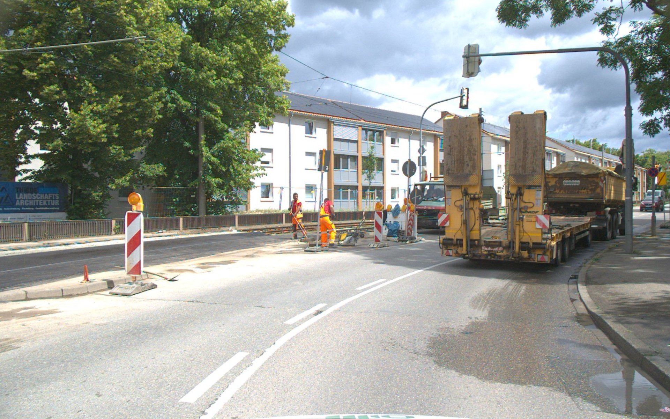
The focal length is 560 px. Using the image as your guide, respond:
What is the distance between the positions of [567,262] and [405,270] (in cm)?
489

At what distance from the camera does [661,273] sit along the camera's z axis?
1122cm

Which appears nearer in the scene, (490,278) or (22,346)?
(22,346)

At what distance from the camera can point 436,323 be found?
294 inches

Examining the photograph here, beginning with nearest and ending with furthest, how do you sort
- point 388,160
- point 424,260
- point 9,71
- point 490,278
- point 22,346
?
point 22,346
point 490,278
point 424,260
point 9,71
point 388,160

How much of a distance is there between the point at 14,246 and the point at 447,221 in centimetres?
1305

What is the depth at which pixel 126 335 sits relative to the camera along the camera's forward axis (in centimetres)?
651

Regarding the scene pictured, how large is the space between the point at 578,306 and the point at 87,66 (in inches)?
857

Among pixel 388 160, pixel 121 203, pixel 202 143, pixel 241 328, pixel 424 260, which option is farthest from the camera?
pixel 388 160

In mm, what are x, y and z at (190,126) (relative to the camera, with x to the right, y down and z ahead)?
(-8508, -4325, 31972)

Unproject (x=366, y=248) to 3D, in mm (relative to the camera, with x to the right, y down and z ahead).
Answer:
(832, 1296, 18047)

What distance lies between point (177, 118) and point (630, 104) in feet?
81.4

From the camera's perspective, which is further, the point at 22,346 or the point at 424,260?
the point at 424,260

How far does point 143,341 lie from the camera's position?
619cm

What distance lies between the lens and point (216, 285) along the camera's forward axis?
33.5 feet

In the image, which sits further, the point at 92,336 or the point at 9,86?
the point at 9,86

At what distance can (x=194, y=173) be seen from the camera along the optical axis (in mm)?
32158

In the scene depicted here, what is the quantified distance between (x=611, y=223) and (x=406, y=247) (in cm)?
969

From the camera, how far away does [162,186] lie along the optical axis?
109 feet

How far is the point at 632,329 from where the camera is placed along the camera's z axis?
664 centimetres

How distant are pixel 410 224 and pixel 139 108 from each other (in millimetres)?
13611

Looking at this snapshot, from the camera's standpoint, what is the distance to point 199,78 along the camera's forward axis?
28.9 meters

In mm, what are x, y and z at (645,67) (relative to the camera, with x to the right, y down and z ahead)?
(10335, -4484, 19124)
